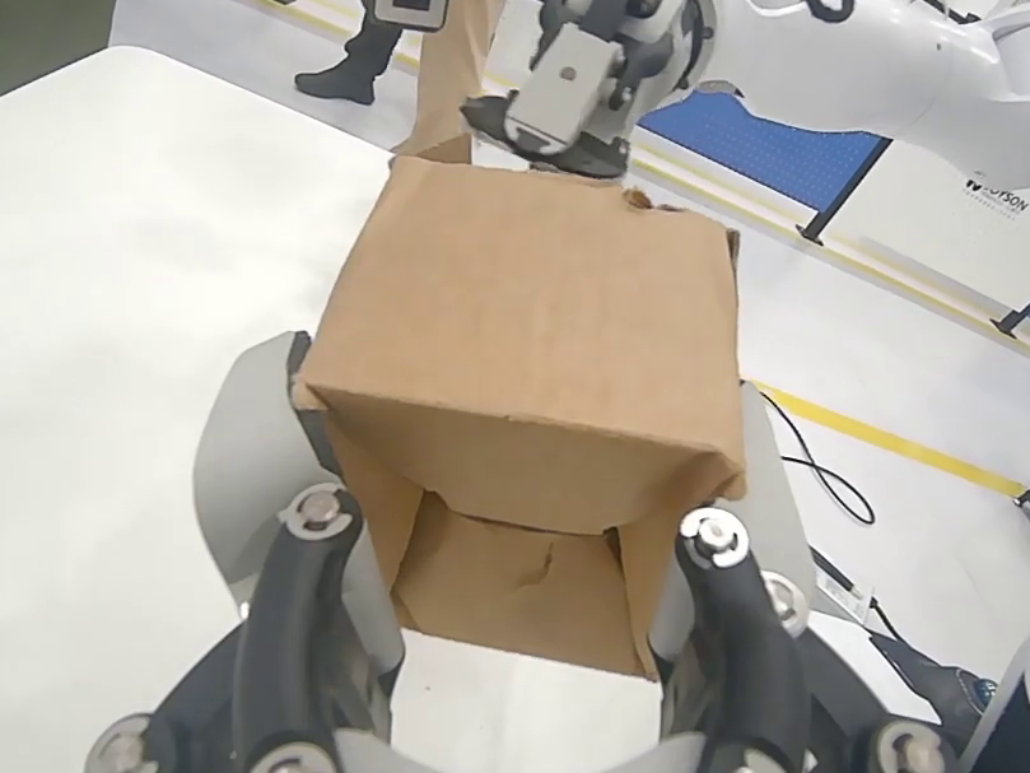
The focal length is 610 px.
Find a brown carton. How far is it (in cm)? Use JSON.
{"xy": [523, 378], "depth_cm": 10.6}
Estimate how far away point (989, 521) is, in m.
1.880
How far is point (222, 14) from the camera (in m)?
2.317
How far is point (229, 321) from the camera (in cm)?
35.0
